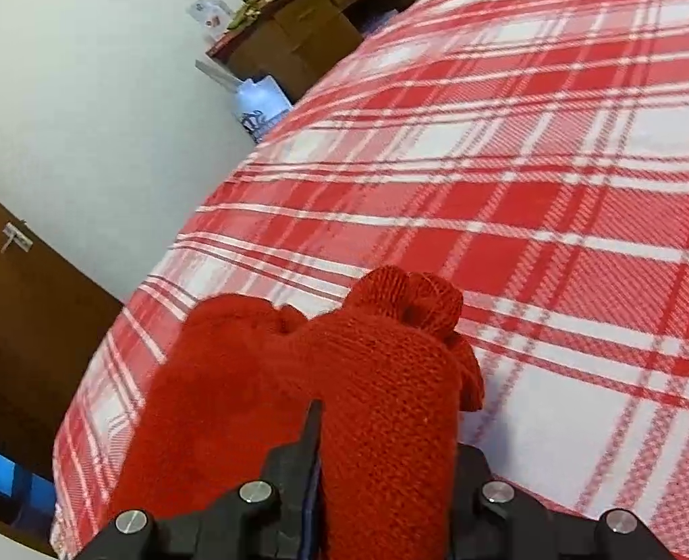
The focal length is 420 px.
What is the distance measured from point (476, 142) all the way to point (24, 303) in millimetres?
1772

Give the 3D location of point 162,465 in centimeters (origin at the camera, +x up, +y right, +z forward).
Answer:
(-8.0, -8.2, 15.8)

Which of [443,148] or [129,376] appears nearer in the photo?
[443,148]

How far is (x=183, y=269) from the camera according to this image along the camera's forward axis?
40.5 cm

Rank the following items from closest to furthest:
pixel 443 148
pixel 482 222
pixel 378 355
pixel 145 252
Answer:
1. pixel 378 355
2. pixel 482 222
3. pixel 443 148
4. pixel 145 252

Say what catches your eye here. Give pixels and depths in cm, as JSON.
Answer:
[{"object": "garment", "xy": [368, 380], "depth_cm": 8.7}]

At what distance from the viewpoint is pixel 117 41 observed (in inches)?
57.80

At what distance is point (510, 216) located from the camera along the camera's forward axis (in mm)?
184

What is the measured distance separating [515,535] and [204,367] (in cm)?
16.1

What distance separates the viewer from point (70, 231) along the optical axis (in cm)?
154.3

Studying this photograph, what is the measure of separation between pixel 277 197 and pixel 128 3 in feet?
6.274

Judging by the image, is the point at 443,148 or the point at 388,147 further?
the point at 388,147

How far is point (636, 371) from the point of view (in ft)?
0.347

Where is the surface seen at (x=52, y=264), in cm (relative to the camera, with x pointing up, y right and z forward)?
(8.6, -123.2, 143.2)

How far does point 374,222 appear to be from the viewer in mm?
252

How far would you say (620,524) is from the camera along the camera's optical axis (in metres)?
0.055

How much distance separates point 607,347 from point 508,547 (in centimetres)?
8.9

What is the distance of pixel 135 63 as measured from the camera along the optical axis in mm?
1552
